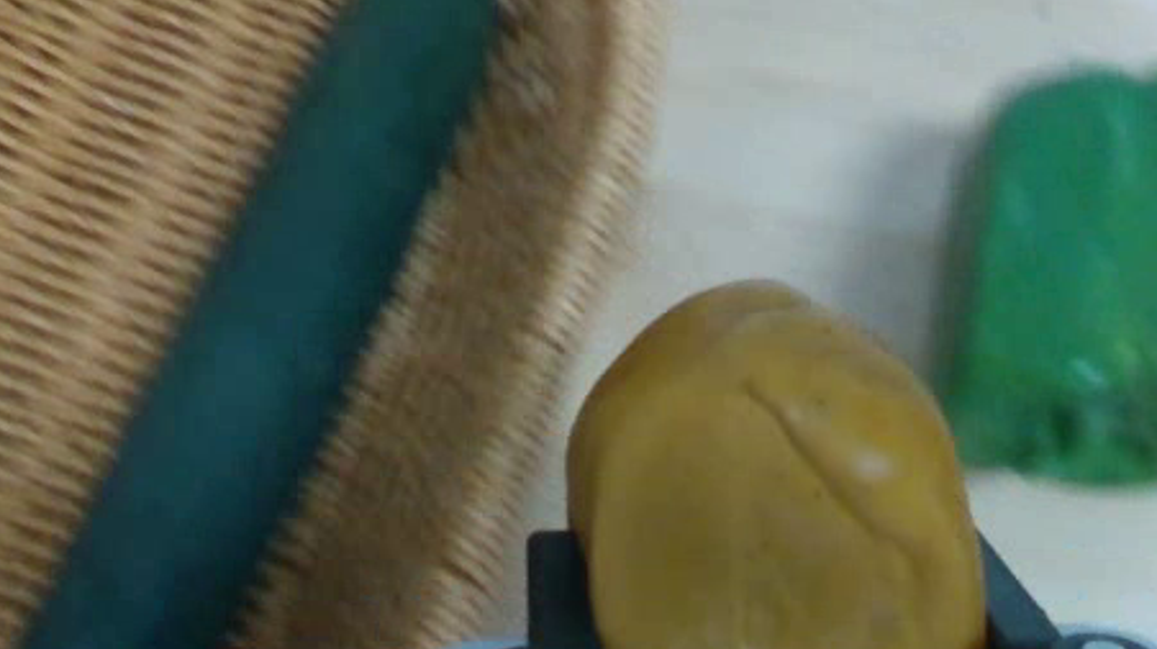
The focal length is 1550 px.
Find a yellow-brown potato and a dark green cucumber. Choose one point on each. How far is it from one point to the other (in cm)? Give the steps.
Yellow-brown potato: at (781, 565), depth ≈ 15.9 cm
Dark green cucumber: at (219, 514), depth ≈ 30.3 cm
Gap across the image ≈ 8.4 cm
Depth gap = 30.3 − 15.9 = 14.4 cm
Straight-line distance = √(gap across the image² + depth gap²) = √(8.4² + 14.4²) = 16.7 cm
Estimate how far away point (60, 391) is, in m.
0.350
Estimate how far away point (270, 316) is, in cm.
31.3
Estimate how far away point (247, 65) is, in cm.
37.5
